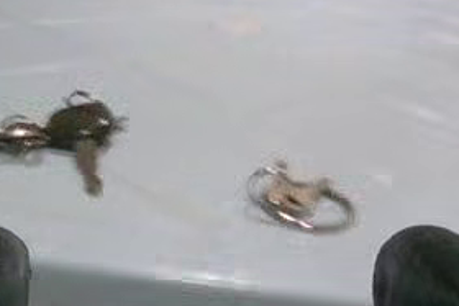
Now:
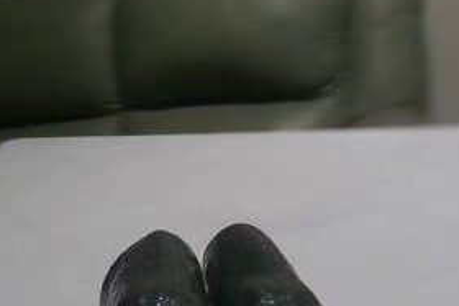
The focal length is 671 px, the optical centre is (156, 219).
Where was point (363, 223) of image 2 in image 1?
[300, 15]
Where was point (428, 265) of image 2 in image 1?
[349, 36]
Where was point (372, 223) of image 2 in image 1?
[307, 15]
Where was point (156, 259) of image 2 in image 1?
on the gripper
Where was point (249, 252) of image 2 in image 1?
on the gripper
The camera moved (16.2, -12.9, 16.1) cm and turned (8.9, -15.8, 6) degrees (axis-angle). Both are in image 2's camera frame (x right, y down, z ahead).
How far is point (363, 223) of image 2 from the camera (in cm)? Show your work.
In image 1: (300, 15)
Lens distortion: small
Corrected for the turn = (300, 15) rotated by (-8.9, 15.8, -6) degrees = (482, 86)
Disparity in y = 86 - 223 = -137 px
Pixels from centre = 86 - 219 = -133 px
Depth = (focal length × move down - pixels from centre × move ahead) / disparity = (671 × (-12.9) - (-133) × 16.1) / (-137) = (-8655.9 - (-2141.3)) / (-137) = -6514.6 / (-137) = 47.6 cm
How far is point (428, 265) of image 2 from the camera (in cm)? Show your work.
In image 1: (349, 36)
Lens distortion: small
Corrected for the turn = (349, 36) rotated by (-8.9, 15.8, -6) degrees = (544, 98)
Disparity in y = 98 - 265 = -167 px
Pixels from centre = 98 - 219 = -121 px
Depth = (focal length × move down - pixels from centre × move ahead) / disparity = (671 × (-12.9) - (-121) × 16.1) / (-167) = (-8655.9 - (-1948.1)) / (-167) = -6707.8 / (-167) = 40.2 cm
